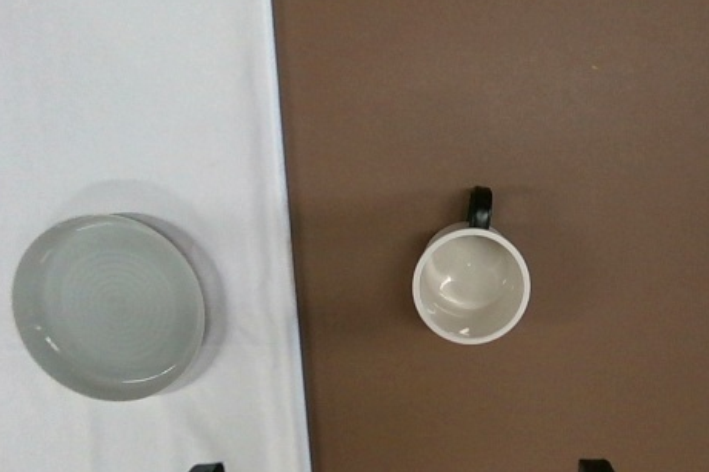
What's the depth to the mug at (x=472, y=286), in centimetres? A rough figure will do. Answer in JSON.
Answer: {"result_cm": 56}
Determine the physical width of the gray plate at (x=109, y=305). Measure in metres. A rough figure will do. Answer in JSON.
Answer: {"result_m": 0.19}
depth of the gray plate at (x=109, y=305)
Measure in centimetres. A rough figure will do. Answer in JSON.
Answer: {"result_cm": 57}
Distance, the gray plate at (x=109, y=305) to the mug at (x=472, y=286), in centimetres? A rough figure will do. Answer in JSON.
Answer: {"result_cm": 35}
